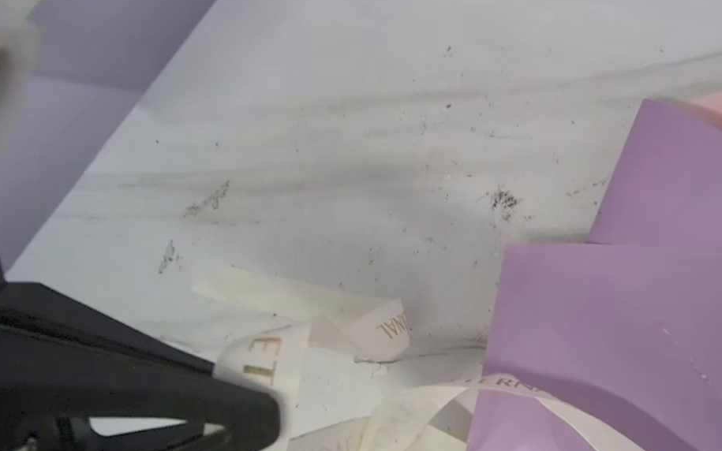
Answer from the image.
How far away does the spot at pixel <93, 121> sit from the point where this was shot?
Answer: 600 millimeters.
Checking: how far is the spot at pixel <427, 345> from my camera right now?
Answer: 314 millimeters.
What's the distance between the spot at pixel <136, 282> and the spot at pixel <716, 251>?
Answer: 418 millimeters.
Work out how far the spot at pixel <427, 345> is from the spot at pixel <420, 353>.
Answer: 6 millimeters.
